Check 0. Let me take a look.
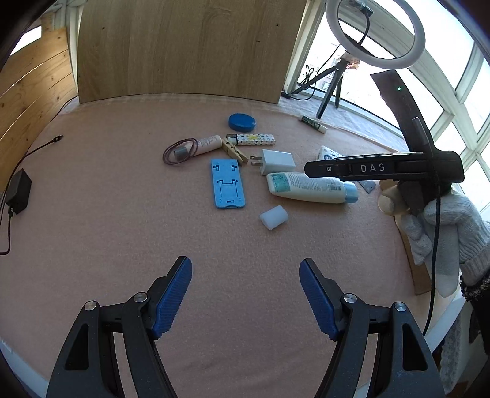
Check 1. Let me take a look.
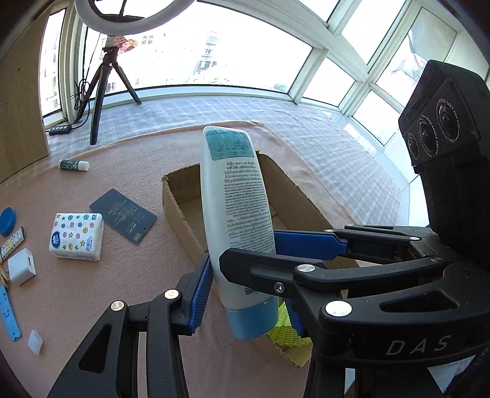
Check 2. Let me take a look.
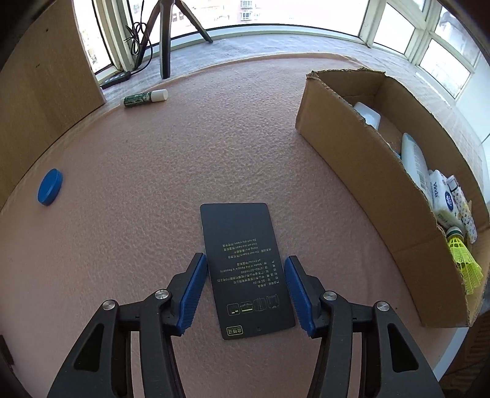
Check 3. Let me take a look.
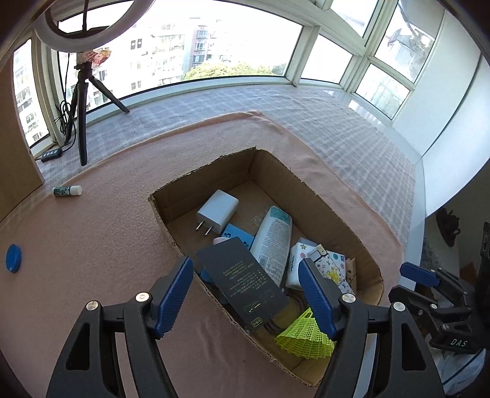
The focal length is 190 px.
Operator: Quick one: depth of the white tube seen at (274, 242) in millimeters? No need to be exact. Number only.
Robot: 218
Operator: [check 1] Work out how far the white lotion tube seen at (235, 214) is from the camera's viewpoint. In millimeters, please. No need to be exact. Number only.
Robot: 103
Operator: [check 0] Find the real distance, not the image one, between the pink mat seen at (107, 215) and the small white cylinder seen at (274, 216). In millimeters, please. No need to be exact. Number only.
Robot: 205
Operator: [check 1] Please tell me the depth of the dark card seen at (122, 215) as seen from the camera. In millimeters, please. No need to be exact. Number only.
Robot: 217
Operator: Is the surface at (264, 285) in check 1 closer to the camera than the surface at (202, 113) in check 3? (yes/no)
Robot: Yes
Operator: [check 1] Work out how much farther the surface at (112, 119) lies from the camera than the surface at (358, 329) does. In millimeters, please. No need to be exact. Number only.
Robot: 289
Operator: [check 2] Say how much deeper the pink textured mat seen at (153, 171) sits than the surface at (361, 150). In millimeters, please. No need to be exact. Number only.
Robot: 43
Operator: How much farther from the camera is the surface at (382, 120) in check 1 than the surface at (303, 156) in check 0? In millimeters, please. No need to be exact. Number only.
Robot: 748
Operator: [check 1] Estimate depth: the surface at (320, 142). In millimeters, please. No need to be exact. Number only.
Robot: 599
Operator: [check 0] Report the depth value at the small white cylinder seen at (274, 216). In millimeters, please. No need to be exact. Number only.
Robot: 220
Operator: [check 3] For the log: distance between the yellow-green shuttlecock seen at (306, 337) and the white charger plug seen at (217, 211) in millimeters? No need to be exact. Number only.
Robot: 169
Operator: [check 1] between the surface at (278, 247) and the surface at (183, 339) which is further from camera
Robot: surface at (183, 339)
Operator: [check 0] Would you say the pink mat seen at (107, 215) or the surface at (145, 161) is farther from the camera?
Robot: surface at (145, 161)
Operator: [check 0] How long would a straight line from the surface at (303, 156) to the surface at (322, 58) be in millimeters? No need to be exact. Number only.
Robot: 398
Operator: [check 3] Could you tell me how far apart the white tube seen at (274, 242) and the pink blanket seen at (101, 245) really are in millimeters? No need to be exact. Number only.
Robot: 227
